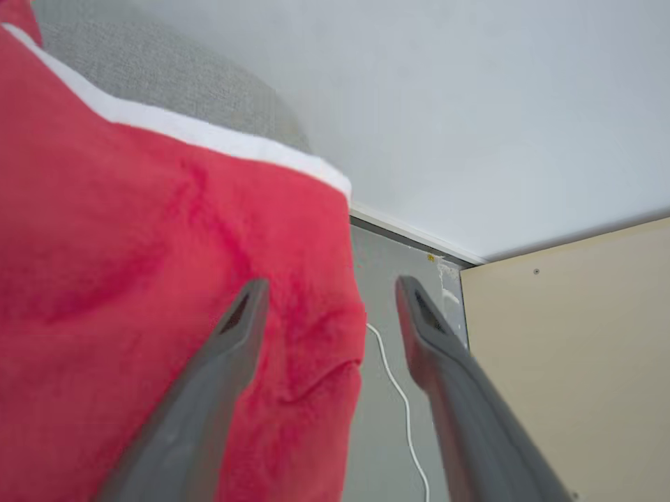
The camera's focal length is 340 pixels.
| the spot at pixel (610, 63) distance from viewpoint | 36.8 cm |
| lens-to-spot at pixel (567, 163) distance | 51.4 cm |
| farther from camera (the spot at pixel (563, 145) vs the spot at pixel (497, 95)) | the spot at pixel (563, 145) |
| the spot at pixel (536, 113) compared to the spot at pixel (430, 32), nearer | the spot at pixel (430, 32) |
